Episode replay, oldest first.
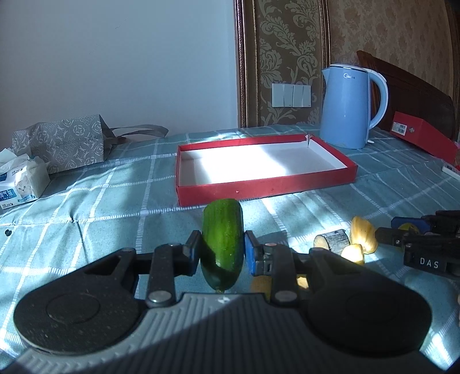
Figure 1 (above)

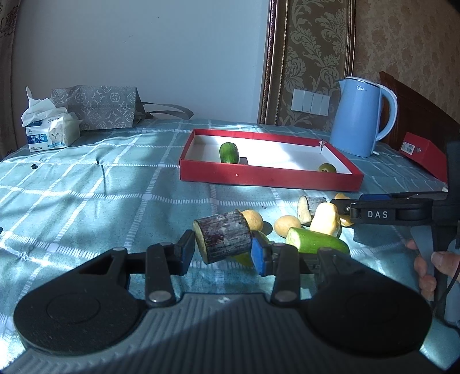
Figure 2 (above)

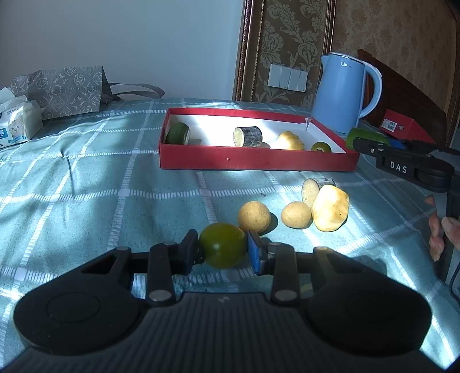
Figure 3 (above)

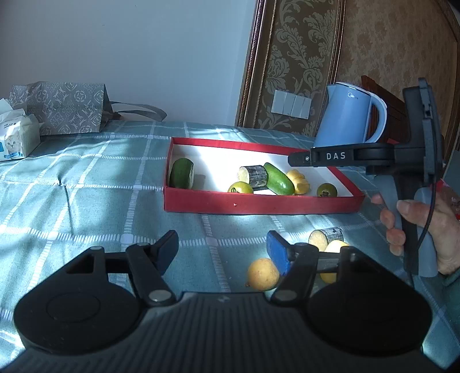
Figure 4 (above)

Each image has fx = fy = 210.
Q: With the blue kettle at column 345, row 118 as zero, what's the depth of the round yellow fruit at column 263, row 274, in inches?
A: about -13.6 in
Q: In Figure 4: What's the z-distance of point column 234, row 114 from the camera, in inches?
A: about 29.0 in
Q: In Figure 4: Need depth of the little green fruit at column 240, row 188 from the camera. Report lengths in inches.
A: about 10.3 in
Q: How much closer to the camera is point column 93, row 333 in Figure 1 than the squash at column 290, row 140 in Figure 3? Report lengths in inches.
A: 11.8 in
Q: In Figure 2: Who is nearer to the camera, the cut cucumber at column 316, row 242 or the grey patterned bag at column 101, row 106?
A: the cut cucumber
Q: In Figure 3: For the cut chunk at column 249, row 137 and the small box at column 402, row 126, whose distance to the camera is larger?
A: the small box
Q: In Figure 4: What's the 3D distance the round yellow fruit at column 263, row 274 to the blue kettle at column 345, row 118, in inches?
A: about 20.9 in
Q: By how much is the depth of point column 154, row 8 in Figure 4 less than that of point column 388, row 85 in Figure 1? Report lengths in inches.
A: 9.7 in
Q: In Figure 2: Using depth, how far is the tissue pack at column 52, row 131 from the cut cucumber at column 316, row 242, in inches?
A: about 21.9 in
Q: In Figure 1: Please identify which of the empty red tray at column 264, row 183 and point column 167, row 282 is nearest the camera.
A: point column 167, row 282
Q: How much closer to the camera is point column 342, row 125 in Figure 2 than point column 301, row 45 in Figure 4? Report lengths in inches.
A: 3.8 in
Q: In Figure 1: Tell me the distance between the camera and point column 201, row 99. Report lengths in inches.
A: about 27.8 in
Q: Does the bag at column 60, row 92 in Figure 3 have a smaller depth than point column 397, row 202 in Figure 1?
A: nope
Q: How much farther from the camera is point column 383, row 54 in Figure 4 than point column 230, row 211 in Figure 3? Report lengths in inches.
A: 22.6 in
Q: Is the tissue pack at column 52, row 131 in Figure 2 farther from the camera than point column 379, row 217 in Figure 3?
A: yep
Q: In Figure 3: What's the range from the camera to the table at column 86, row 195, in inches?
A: about 7.8 in
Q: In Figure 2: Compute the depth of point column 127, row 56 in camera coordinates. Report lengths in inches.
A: about 26.8 in
